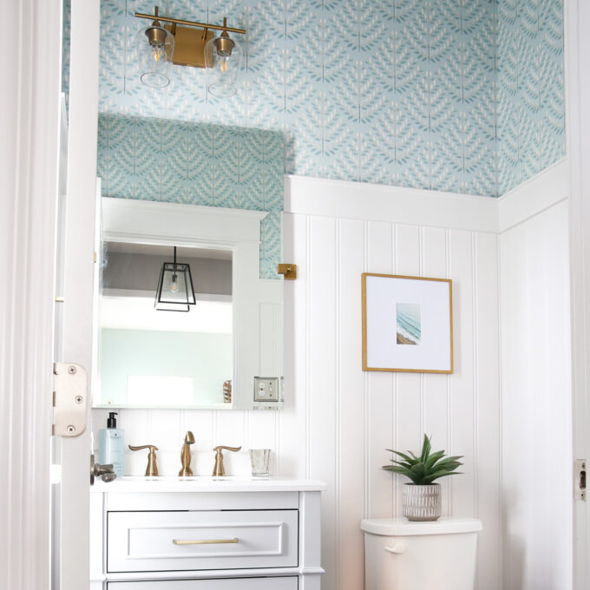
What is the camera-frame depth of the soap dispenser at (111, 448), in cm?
246.7
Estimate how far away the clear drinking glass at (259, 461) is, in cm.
258.2
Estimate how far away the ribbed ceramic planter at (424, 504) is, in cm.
260.9
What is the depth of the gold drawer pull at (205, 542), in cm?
218.6
